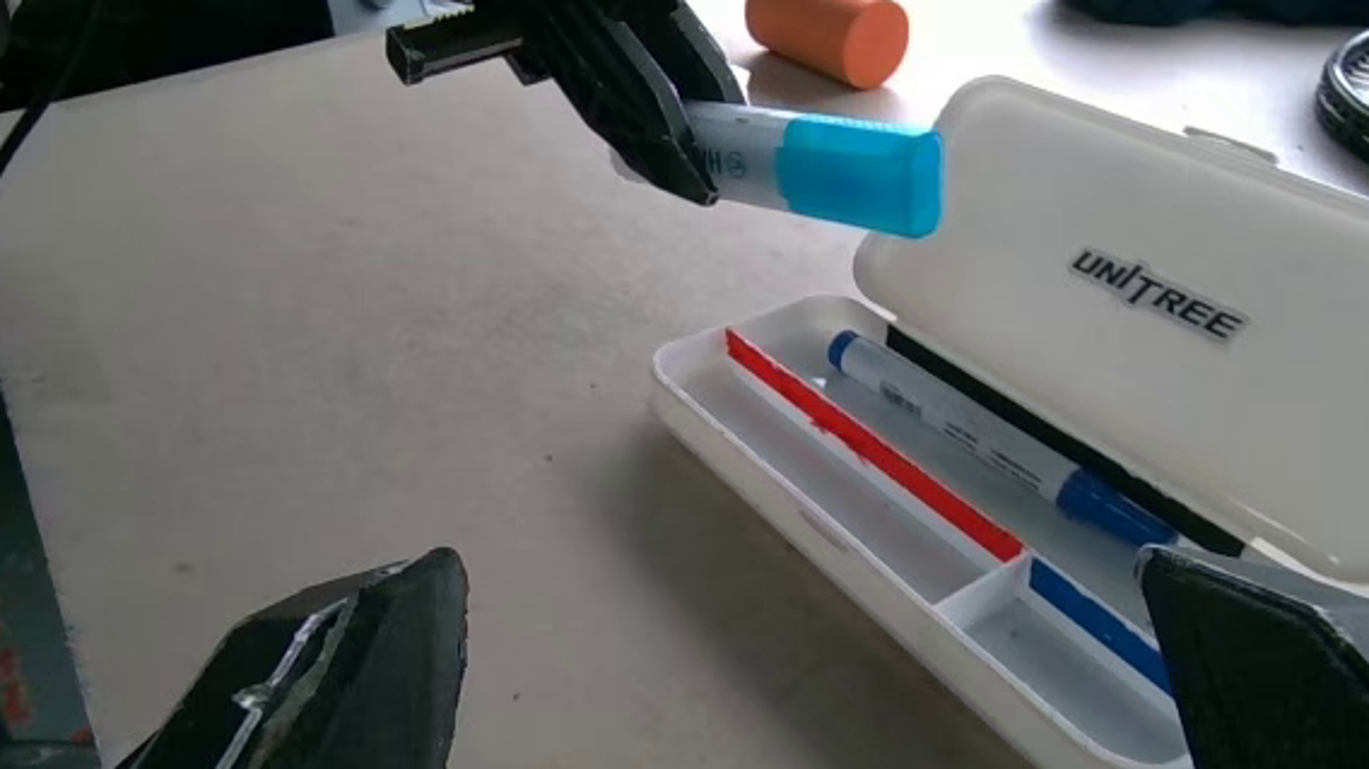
grip width for the blue-capped marker seen at column 854, row 172: 2.6cm.
the blue-capped marker seen at column 854, row 172 depth from viewpoint: 24.8cm.
